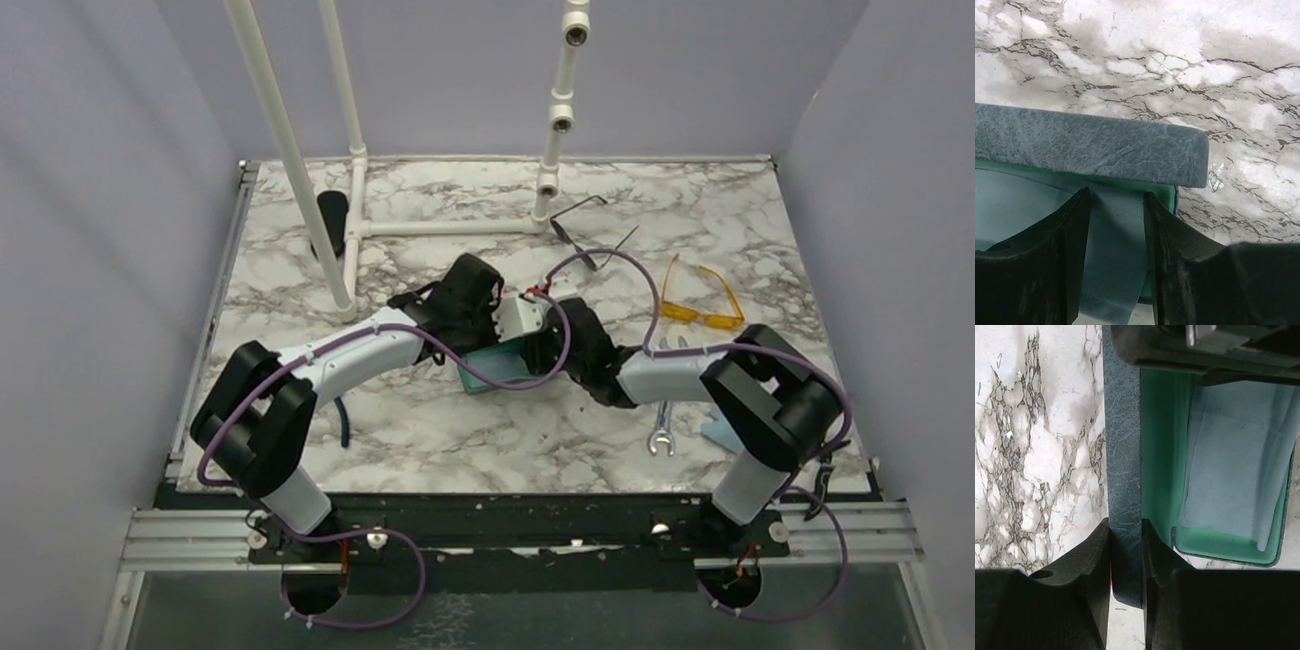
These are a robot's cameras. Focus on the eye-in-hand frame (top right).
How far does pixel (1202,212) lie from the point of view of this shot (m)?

0.151 m.

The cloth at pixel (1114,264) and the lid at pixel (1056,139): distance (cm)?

9.8 cm.

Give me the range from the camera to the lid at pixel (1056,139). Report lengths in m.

0.073 m.

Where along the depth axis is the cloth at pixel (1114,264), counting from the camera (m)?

0.147 m.

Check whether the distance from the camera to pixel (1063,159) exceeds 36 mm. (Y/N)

Y.

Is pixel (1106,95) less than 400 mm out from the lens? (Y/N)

Y.

